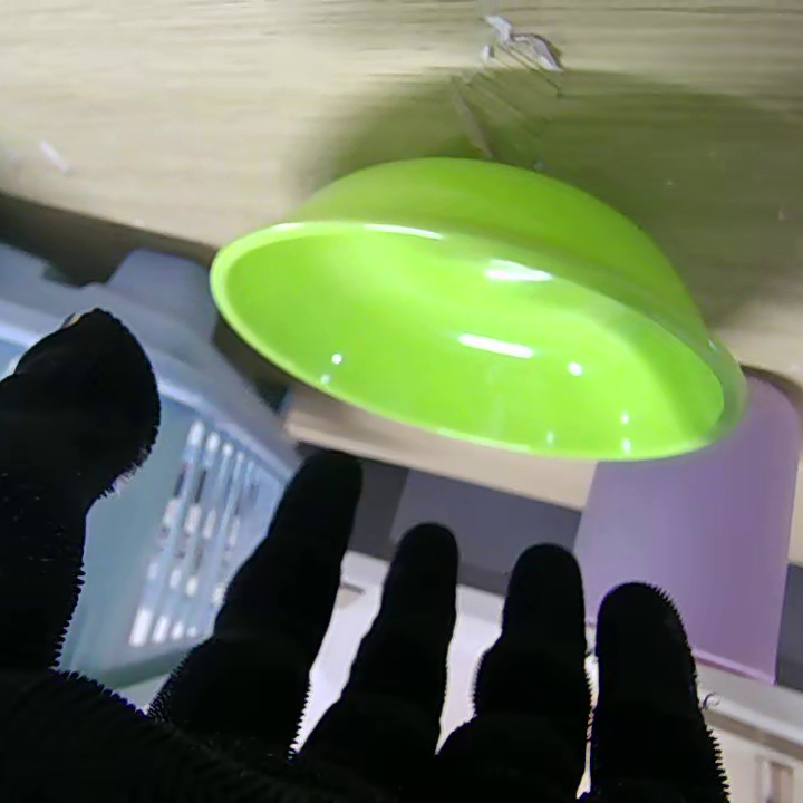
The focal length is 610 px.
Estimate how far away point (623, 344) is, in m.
0.198
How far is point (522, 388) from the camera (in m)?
0.230
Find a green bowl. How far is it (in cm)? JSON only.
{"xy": [453, 293], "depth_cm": 22.3}
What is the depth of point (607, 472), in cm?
24.0
